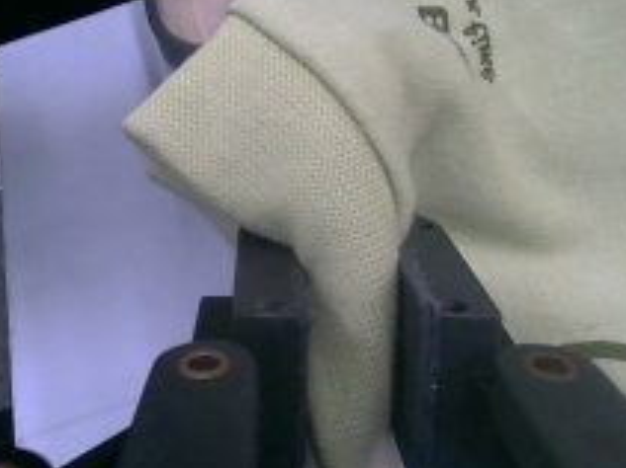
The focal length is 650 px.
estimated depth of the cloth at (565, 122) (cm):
15
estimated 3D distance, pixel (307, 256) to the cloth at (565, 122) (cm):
8
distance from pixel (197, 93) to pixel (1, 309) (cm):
114
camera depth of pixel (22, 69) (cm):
37
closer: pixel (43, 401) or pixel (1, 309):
pixel (43, 401)
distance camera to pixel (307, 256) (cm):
9
